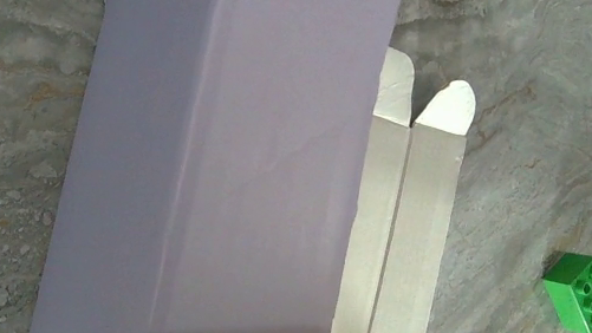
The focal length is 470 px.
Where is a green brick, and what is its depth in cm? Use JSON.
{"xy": [573, 280], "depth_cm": 31.0}
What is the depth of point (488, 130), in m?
0.297
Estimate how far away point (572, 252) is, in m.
0.335
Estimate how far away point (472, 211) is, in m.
0.296
